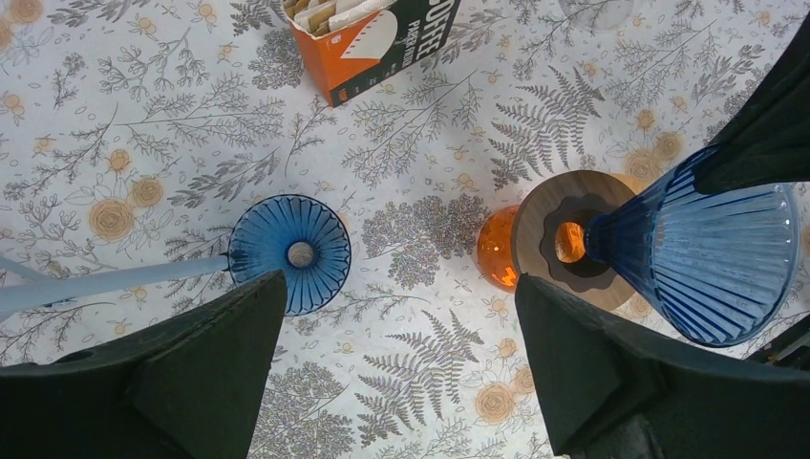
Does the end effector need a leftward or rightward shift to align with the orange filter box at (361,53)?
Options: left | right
left
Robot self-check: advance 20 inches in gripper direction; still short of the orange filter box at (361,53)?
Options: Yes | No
No
